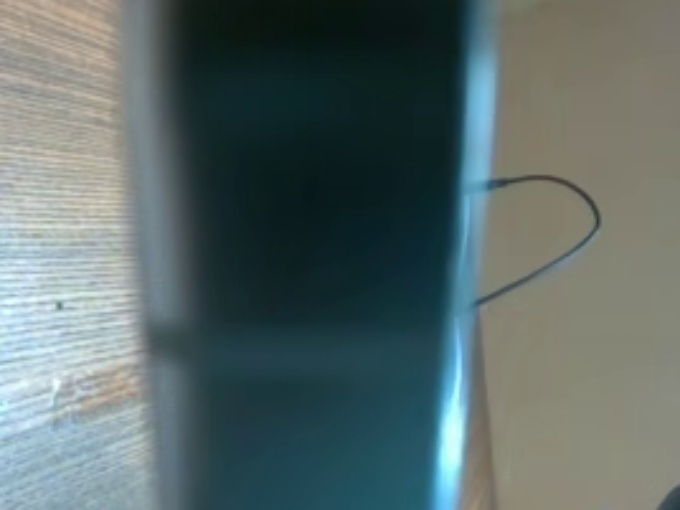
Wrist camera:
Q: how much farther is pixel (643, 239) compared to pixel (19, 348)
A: 712 mm
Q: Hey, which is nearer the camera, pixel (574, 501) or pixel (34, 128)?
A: Pixel (34, 128)
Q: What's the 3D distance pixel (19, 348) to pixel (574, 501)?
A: 885 mm
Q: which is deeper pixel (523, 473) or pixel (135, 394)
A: Pixel (523, 473)
